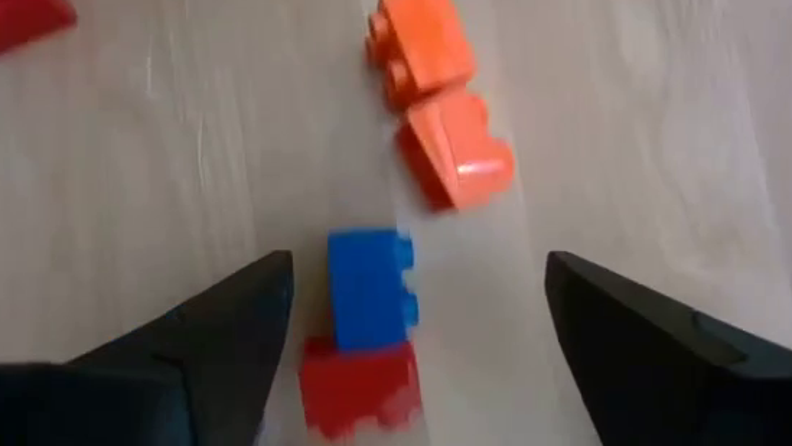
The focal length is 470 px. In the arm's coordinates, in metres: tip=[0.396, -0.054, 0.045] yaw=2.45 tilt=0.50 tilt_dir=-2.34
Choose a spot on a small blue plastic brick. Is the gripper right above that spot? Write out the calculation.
Small blue plastic brick: pixel (367, 285)
Spot straight below the gripper: (411, 265)
Error right in the image: about -0.012 m
Error up in the image: about -0.005 m
Image right, in the arm's axes = (cos(yaw), sin(yaw)) = (cos(2.45), sin(2.45)) = (-0.770, 0.638)
Image up, in the arm's axes = (-sin(yaw), cos(yaw)) = (-0.638, -0.770)
Move = error right * image right + error up * image up = -0.012 * (-0.770, 0.638) + (-0.005) * (-0.638, -0.770) = (0.012, -0.004) m
Target = tip + move = (0.396, -0.054) + (0.012, -0.004) = (0.408, -0.058) m
Length of the move = sqrt(0.012^2 + (-0.004)^2) = 0.013 m
Lined up (within 0.02 m)? 0.013 < 0.02, so yes
